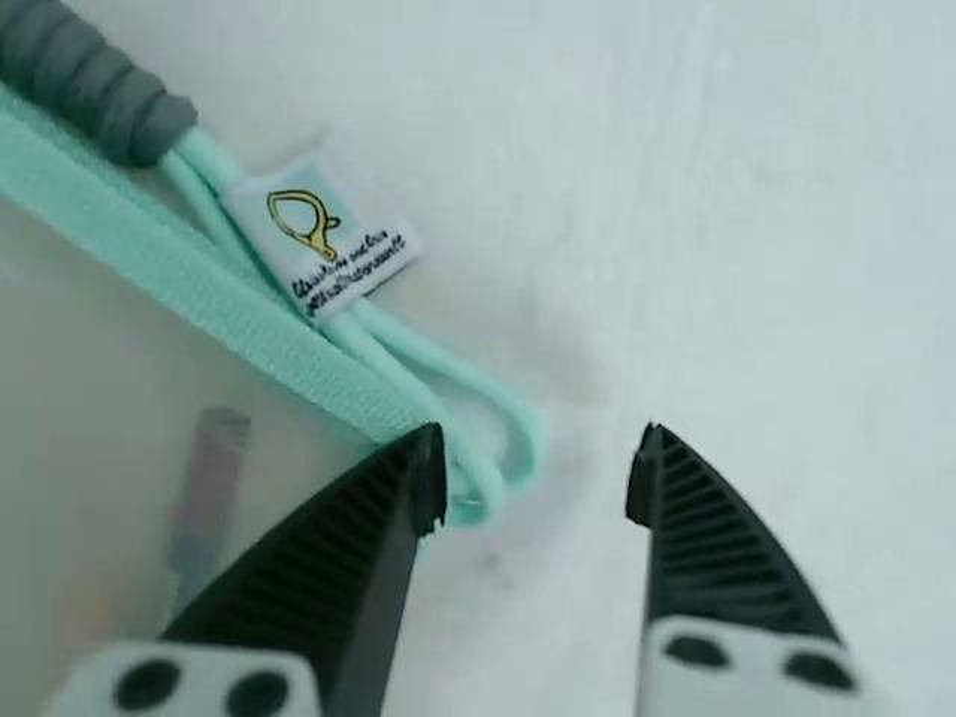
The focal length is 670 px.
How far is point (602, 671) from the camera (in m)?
0.162
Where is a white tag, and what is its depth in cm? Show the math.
Location: (330, 235)
Edge pixels: (282, 168), (370, 291)
Apparent size = sqrt((370 - 282)**2 + (291 - 168)**2) = 151 px
Actual size ~ 3.0 cm
Distance = focal length * actual size / apparent size = 670 * 3.0 / 151 = 13.3 cm
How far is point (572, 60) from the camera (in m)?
0.133
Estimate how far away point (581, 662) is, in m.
0.162
